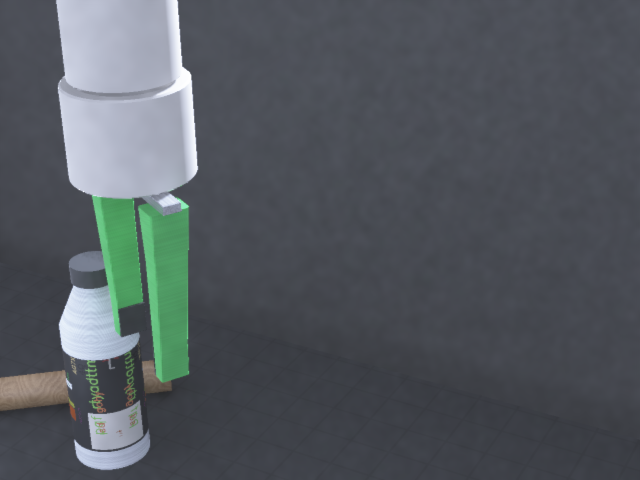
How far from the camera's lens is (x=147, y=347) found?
993 millimetres

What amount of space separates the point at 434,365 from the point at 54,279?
0.359m

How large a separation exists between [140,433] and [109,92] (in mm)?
302

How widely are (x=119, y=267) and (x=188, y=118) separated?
12.5 cm

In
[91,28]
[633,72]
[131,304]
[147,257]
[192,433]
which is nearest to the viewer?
[91,28]

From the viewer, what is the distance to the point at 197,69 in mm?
1000

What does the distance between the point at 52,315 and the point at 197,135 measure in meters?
0.200

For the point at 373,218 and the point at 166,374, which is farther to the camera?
the point at 373,218

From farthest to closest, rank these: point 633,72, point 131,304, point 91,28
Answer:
point 633,72
point 131,304
point 91,28

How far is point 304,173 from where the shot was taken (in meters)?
0.988

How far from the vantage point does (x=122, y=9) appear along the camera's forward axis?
2.028 ft

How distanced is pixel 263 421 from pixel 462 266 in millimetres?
199

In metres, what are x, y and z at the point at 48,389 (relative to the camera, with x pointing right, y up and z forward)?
(-0.203, -0.112, 0.905)

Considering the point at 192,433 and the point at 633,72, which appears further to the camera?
the point at 192,433

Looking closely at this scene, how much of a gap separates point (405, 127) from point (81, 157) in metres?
0.333

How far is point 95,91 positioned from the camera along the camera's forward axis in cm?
63.9

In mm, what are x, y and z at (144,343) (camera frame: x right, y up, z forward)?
(-145, -86, 999)

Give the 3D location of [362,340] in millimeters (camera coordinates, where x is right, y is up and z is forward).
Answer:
(36, -86, 1029)

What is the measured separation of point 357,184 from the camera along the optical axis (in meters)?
0.967

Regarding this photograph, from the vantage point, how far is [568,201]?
0.880 meters

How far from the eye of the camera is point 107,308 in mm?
802

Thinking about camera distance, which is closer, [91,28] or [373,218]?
[91,28]

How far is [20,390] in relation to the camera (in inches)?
35.50
